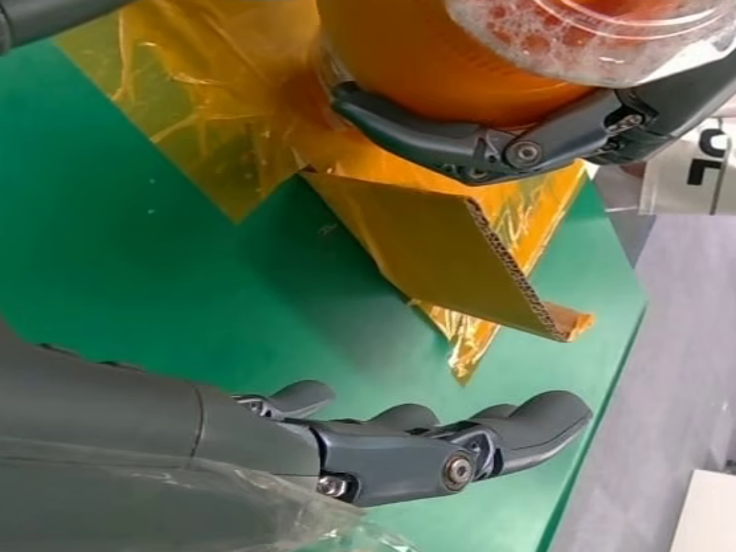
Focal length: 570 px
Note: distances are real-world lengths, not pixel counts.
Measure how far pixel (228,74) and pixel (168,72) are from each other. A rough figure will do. Approximately 4 centimeters
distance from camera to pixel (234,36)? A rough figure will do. Approximately 34 centimeters
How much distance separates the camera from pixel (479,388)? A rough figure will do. Approximately 51 centimeters
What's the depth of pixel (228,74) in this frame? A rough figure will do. Approximately 34 centimeters
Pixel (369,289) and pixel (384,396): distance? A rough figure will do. Approximately 8 centimeters
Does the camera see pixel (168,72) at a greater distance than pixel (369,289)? Nope
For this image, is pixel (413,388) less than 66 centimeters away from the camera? Yep
